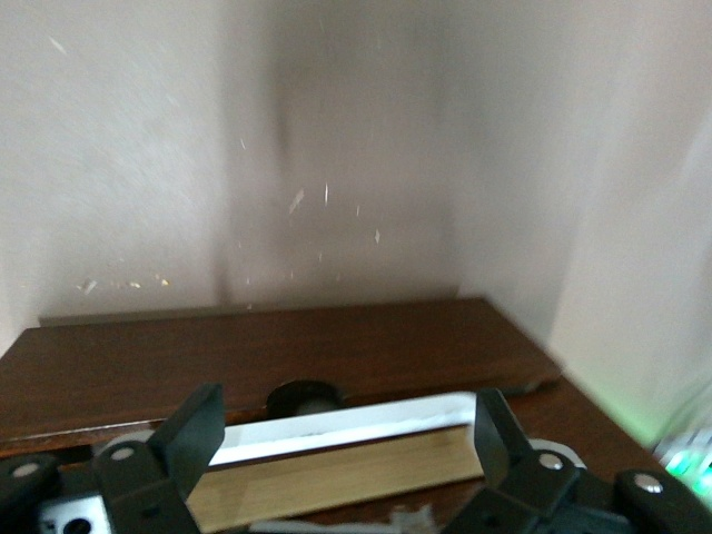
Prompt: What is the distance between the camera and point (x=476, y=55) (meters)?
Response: It's about 0.281 m away.

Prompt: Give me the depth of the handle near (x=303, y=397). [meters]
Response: 0.229 m from the camera.

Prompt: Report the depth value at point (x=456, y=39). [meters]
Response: 0.274 m, roughly.

